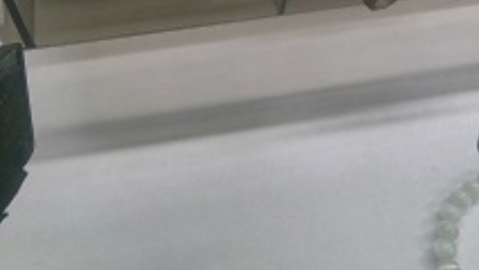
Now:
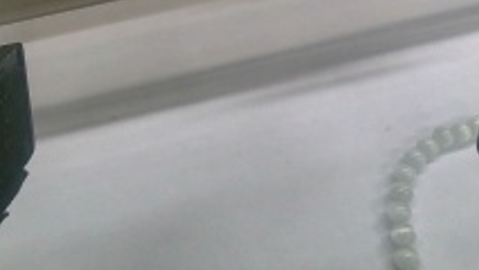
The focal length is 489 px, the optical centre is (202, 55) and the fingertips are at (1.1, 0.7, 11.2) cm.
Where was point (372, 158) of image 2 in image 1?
[419, 195]
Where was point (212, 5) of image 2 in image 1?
[270, 38]
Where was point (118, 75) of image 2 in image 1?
[178, 97]
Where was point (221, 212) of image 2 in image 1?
[274, 235]
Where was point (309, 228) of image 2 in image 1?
[358, 257]
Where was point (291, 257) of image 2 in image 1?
out of view
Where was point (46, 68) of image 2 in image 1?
[110, 85]
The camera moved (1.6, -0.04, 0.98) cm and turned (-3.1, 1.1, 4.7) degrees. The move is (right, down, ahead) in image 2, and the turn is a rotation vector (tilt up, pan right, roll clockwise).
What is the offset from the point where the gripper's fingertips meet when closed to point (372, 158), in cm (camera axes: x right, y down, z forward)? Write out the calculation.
Match in image 1: (419, 195)
Lens distortion: small
Corrected for the turn = (419, 195) rotated by (3.1, -1.1, -4.7) degrees = (415, 148)
Disparity in x = 415 - 372 = 43 px
Pixels from centre = 415 - 202 = 213 px
Depth = (focal length · move right - pixels from centre · move ahead) / disparity = (489 · 1.6 - 213 · 0.98) / 43 = (782.4 - 208.74) / 43 = 573.66 / 43 = 13.3 cm
Right of the camera = (x - centre x) · depth / focal length = (372 - 202) · 13.3 / 489 = 4.6 cm
Down from the camera = (y - centre y) · depth / focal length = (158 - 55) · 13.3 / 489 = 2.8 cm
Offset = (right, down, depth) - fingertips = (4.6, 2.8, 13.3) - (1.1, 0.7, 11.2) = (3.5, 2.1, 2.1) cm
Between the fingers? no
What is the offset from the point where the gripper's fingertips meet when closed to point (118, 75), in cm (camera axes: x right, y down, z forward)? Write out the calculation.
Match in image 1: (178, 97)
Lens distortion: small
Corrected for the turn = (178, 97) rotated by (3.1, -1.1, -4.7) degrees = (171, 73)
Disparity in x = 171 - 118 = 53 px
Pixels from centre = 171 - 202 = -31 px
Depth = (focal length · move right - pixels from centre · move ahead) / disparity = (489 · 1.6 - (-31) · 0.98) / 53 = (782.4 - (-30.38)) / 53 = 812.78 / 53 = 15.3 cm
Right of the camera = (x - centre x) · depth / focal length = (118 - 202) · 15.3 / 489 = -2.6 cm
Down from the camera = (y - centre y) · depth / focal length = (75 - 55) · 15.3 / 489 = 0.6 cm
Offset = (right, down, depth) - fingertips = (-2.6, 0.6, 15.3) - (1.1, 0.7, 11.2) = (-3.7, -0.1, 4.1) cm
Between the fingers? no
